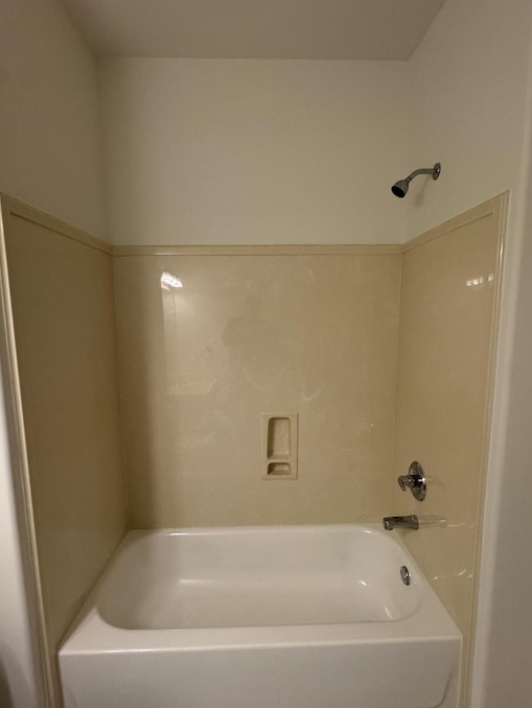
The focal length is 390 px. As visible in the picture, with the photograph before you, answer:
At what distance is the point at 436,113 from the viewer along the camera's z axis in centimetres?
147

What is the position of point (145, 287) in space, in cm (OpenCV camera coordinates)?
(-55, -30, 179)

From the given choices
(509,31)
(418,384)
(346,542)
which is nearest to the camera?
(509,31)

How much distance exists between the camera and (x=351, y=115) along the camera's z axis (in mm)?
1733

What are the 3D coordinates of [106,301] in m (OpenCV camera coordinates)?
(-0.69, -0.23, 1.71)

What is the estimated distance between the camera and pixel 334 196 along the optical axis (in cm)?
177

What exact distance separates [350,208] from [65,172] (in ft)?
3.78

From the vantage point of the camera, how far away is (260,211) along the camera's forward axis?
5.80 feet

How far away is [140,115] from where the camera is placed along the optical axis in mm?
1709

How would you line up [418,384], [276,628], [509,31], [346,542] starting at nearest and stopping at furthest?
[509,31], [276,628], [418,384], [346,542]

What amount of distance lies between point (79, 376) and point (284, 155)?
49.8 inches

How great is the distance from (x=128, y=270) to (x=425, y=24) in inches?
60.1

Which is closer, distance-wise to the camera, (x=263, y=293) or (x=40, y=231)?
(x=40, y=231)

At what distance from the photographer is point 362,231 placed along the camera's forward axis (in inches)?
70.6

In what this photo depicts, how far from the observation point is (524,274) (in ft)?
3.33

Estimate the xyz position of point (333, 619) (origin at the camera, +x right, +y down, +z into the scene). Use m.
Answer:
(0.30, 1.18, 1.69)

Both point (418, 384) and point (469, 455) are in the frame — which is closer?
point (469, 455)

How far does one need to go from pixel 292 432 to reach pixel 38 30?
174cm

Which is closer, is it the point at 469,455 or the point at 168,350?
the point at 469,455

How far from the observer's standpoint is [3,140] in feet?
3.43

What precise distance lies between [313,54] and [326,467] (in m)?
1.83

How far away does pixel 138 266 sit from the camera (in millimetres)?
1785

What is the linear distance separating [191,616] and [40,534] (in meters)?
0.92
